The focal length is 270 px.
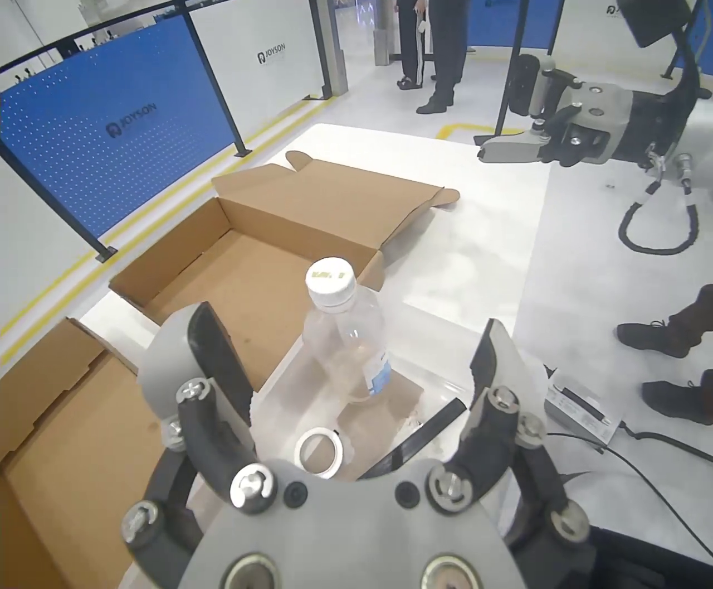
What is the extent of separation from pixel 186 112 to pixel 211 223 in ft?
7.528

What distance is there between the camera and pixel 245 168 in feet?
7.455

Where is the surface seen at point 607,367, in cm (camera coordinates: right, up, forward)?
(98.7, -23.4, 96.4)

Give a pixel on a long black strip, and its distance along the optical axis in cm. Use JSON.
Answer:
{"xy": [418, 447], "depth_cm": 25.9}

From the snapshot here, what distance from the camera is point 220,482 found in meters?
0.065

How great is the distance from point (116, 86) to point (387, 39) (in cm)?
336.8

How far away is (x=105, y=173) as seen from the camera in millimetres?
1705

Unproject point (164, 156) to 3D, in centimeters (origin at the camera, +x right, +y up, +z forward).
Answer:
(-144.5, 116.1, 198.0)

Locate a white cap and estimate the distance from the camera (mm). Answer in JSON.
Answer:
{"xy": [331, 283], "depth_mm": 157}

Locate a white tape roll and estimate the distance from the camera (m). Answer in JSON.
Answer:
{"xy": [318, 452], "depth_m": 0.270}

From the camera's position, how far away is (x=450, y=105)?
246.3cm

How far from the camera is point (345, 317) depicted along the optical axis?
176 millimetres

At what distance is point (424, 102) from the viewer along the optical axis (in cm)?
261.5

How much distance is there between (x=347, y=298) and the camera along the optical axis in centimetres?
16.3

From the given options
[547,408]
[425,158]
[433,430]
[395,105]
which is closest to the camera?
[433,430]

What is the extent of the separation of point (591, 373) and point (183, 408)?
1.327 m

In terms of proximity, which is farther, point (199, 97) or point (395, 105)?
point (395, 105)

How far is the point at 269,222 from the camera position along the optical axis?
1.375ft

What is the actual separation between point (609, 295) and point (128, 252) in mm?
2818

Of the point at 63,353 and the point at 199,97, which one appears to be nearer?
the point at 63,353
